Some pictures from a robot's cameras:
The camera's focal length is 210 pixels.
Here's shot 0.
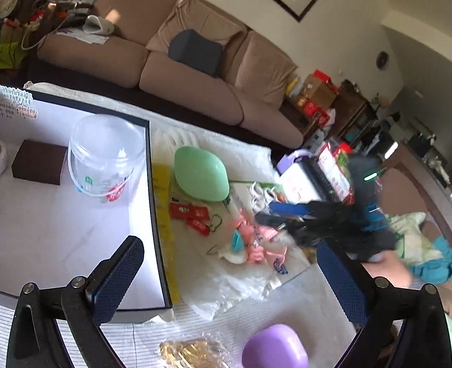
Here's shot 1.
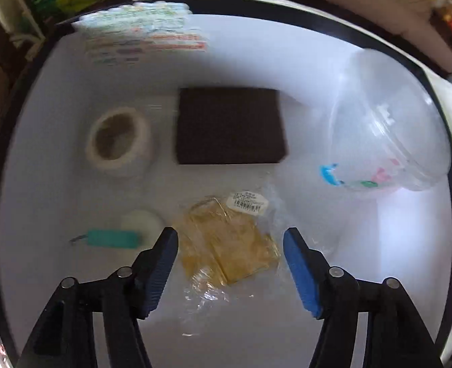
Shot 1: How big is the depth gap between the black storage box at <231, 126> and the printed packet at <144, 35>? Roughly 5.4 cm
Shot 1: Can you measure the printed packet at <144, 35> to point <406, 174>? Roughly 20.7 cm
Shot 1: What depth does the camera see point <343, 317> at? Roughly 4.9 cm
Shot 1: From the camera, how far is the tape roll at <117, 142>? Roughly 16.8 cm
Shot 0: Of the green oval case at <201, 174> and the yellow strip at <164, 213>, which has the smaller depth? The yellow strip
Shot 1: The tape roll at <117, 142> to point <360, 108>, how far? Roughly 19.0 cm
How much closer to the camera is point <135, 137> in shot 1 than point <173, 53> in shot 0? 91.9 cm
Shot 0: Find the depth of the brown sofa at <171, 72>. Roughly 94.9 cm
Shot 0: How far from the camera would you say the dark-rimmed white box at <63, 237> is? Roughly 21.7 cm
